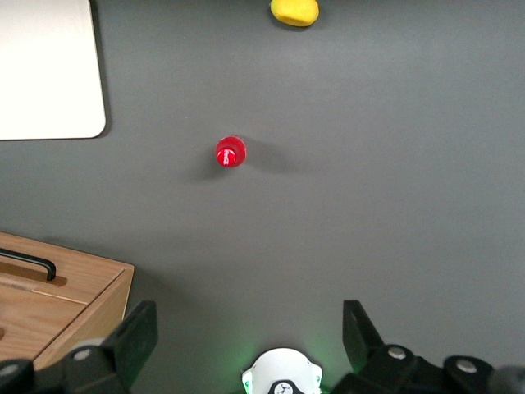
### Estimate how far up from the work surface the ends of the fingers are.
496 mm.

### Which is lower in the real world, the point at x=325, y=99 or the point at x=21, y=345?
The point at x=325, y=99.

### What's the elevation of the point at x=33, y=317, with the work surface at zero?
193 mm.

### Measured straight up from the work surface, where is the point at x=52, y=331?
213 mm.

